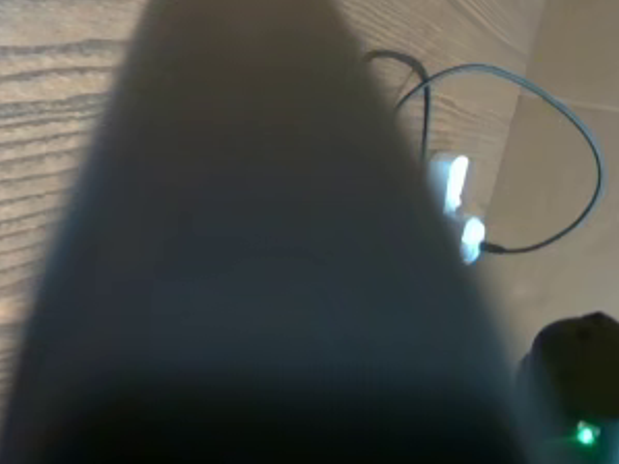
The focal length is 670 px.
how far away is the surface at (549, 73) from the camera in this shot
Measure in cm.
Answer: 100.5
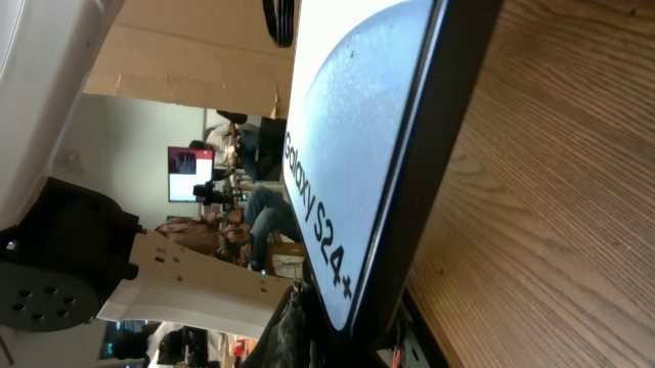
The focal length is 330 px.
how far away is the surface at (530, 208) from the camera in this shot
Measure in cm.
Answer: 29.4
